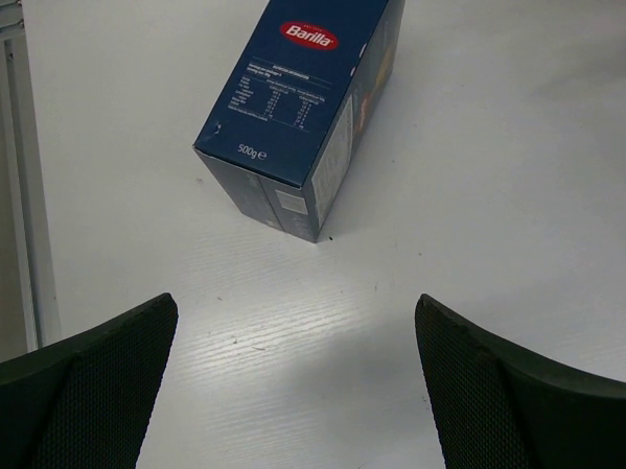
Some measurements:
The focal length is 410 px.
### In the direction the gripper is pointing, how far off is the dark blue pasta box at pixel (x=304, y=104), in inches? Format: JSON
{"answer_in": 6.0}

